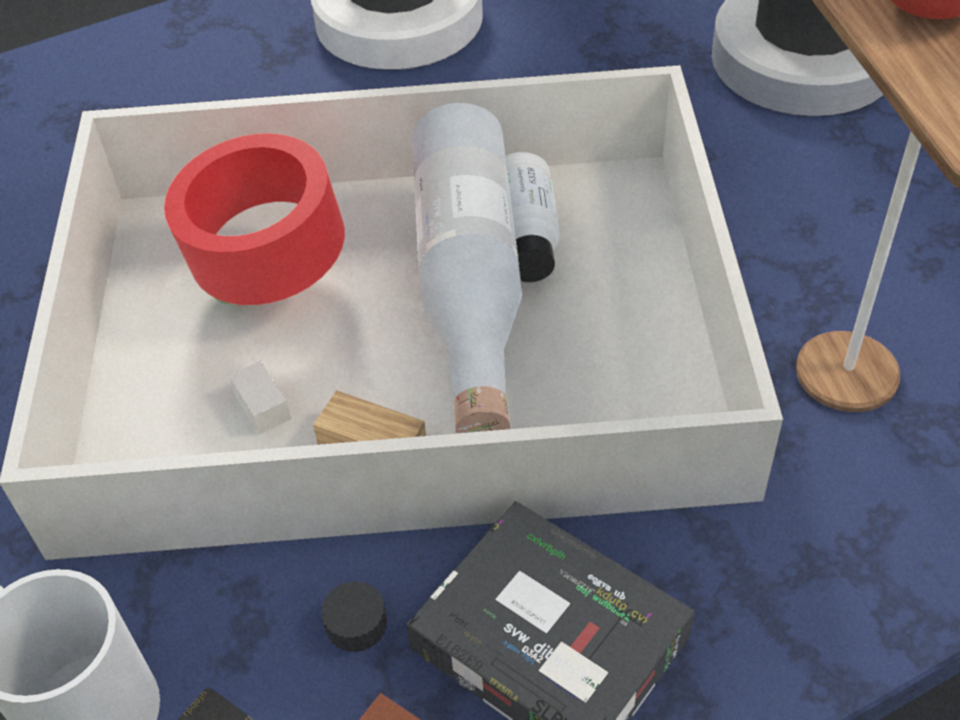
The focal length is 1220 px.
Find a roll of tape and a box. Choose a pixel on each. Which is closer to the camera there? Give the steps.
Roll of tape: at (242, 187), depth ≈ 78.4 cm
Box: at (549, 625), depth ≈ 60.7 cm
Depths: 60.7 < 78.4
Closer: box
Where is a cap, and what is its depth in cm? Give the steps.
Position in the image: (354, 616)
Opposite edges: (347, 582), (361, 650)
Apparent size = √((361 - 347)² + (650 - 582)²) = 69 px
Actual size ≈ 3.6 cm
Distance = focal length · actual size / apparent size = 1220 · 3.6 / 69 = 63.7 cm
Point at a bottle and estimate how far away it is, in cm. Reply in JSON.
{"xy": [533, 215], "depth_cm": 77.6}
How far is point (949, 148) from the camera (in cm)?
49.9
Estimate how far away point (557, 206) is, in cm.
84.0
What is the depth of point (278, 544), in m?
0.677
